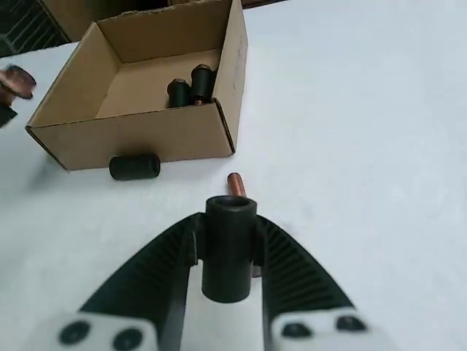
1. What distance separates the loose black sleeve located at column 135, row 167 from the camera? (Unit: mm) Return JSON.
{"value_mm": 245}
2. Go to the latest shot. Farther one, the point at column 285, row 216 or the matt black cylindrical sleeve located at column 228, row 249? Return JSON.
{"value": "point at column 285, row 216"}
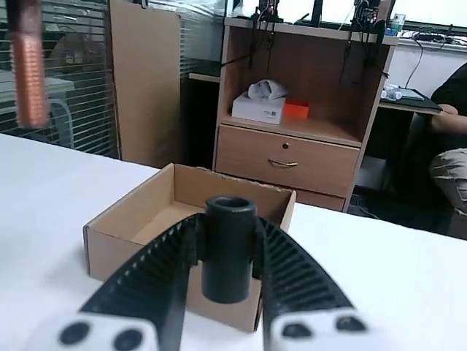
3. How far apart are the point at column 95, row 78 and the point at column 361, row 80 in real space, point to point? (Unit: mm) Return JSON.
{"value_mm": 969}
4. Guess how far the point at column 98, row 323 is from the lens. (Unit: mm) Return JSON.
{"value_mm": 75}
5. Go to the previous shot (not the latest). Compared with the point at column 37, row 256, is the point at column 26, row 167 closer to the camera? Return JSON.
{"value": false}
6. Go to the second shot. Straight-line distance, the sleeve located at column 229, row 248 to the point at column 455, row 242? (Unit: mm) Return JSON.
{"value_mm": 390}
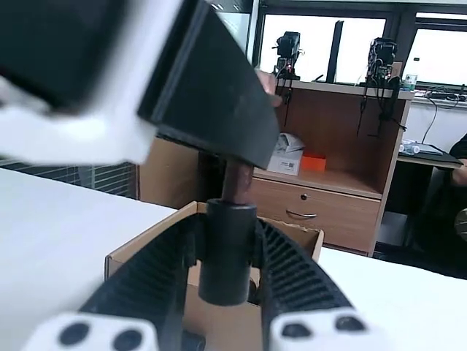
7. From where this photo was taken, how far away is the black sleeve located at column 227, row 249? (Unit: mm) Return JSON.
{"value_mm": 125}
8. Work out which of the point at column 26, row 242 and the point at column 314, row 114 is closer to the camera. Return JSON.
{"value": "point at column 26, row 242"}
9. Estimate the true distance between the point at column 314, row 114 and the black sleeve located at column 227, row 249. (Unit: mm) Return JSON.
{"value_mm": 1304}
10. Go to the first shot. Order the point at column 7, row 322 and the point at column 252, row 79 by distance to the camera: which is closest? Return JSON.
{"value": "point at column 7, row 322"}
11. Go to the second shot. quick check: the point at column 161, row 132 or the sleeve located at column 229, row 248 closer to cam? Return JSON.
{"value": "sleeve located at column 229, row 248"}
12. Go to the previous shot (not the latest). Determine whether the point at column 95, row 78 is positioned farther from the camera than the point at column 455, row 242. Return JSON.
{"value": true}
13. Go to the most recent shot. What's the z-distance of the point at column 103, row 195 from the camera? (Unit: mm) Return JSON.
{"value_mm": 523}
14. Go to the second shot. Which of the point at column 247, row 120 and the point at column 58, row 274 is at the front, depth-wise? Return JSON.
{"value": "point at column 58, row 274"}
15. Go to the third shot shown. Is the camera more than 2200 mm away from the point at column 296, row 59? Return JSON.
{"value": false}
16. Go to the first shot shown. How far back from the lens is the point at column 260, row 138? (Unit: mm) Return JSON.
{"value_mm": 257}
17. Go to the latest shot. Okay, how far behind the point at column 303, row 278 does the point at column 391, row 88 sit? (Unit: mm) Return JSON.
{"value_mm": 918}
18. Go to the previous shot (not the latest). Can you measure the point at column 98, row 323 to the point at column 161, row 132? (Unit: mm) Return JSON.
{"value_mm": 1425}
